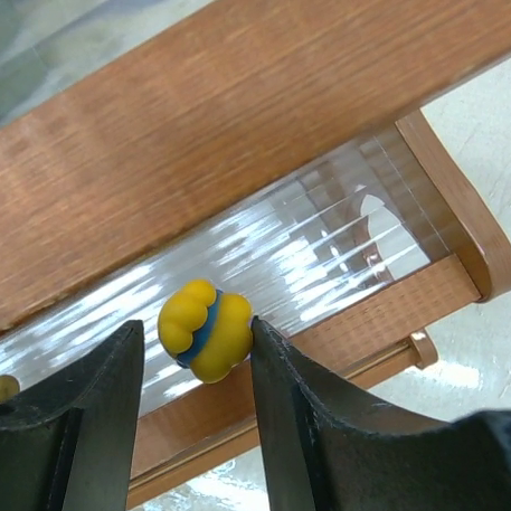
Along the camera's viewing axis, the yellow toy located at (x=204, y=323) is 13 centimeters out.
